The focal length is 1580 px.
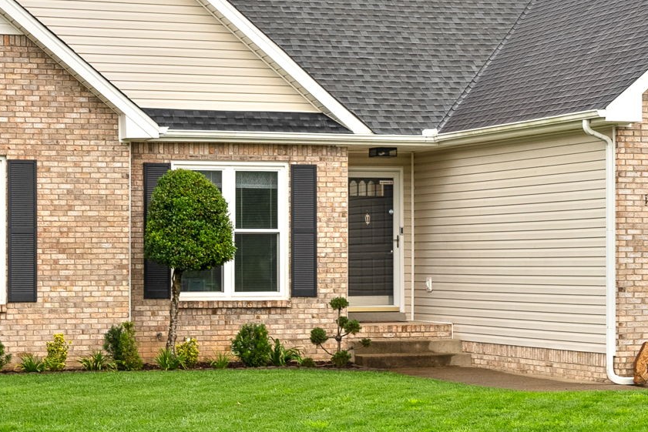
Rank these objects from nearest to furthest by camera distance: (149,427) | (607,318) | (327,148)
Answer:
(149,427) → (607,318) → (327,148)

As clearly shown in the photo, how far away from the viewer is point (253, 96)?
21.5 m

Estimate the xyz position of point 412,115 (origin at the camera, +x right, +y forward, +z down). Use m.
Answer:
(1.24, 22.06, -1.40)

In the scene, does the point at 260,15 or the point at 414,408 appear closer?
the point at 414,408

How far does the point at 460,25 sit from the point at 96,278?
24.0ft

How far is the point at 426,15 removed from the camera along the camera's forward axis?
953 inches

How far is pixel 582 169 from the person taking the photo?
1874 cm

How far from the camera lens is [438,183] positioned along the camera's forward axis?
74.0ft

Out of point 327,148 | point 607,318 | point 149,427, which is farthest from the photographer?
point 327,148

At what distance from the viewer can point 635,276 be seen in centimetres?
1829

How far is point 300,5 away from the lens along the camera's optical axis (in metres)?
23.7

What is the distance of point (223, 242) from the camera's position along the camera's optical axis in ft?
65.6

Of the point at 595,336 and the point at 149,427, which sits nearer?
the point at 149,427

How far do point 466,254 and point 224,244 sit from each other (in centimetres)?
361

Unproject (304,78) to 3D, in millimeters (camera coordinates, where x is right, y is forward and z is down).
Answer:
(-260, 21390, -1868)

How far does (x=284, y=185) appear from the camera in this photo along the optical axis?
21264mm

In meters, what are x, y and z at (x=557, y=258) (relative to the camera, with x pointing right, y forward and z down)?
(2.87, 19.34, 0.52)

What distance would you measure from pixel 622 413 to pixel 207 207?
7.34 meters

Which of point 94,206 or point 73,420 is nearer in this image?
point 73,420

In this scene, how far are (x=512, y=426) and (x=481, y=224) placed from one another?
27.7ft

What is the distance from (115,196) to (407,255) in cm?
488

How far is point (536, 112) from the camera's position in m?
19.5

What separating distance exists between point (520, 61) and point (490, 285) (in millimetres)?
3363
